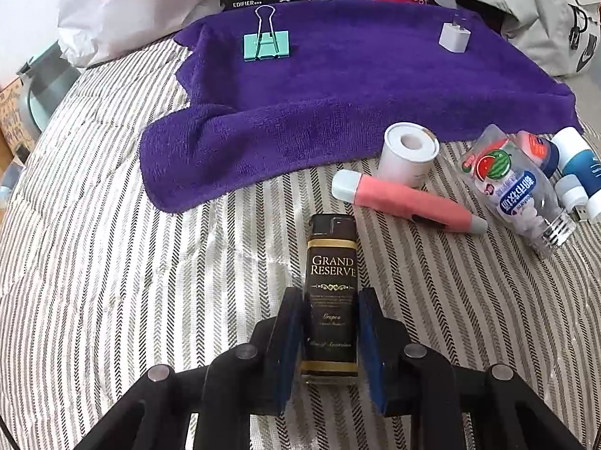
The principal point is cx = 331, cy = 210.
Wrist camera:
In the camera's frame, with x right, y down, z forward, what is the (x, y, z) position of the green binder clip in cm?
(-5.6, -15.9, 22.1)
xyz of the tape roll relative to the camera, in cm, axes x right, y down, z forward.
(3.9, -3.3, 13.8)
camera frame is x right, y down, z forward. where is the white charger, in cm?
(13.9, -20.5, 25.1)
